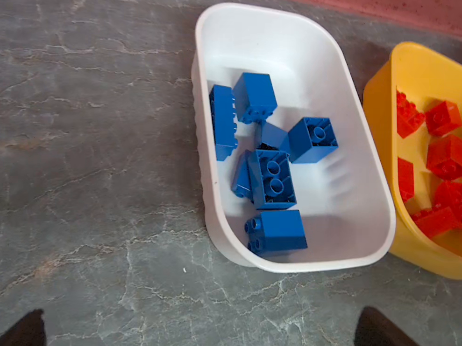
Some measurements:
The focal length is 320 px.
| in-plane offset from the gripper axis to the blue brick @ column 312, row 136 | 113 millimetres to the right, then 43 millimetres down |
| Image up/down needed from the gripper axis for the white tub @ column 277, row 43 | up |
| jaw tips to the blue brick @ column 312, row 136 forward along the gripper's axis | 221 millimetres |
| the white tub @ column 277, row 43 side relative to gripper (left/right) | right |
